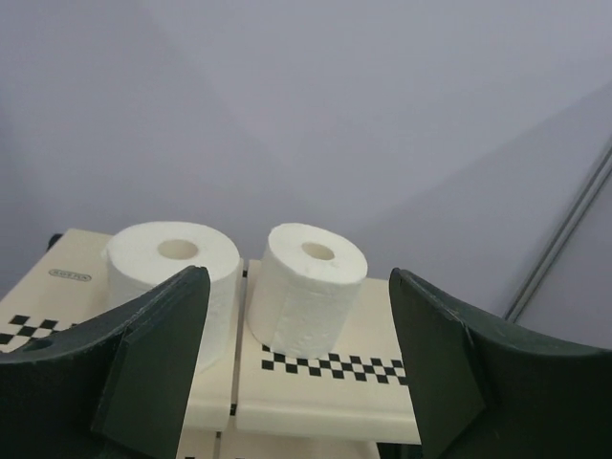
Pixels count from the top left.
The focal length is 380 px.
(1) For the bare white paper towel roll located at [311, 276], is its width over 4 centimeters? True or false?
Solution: True.
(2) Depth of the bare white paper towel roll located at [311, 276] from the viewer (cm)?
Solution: 34.3 centimeters.
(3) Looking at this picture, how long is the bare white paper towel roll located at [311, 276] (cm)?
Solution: 14.0 centimeters.
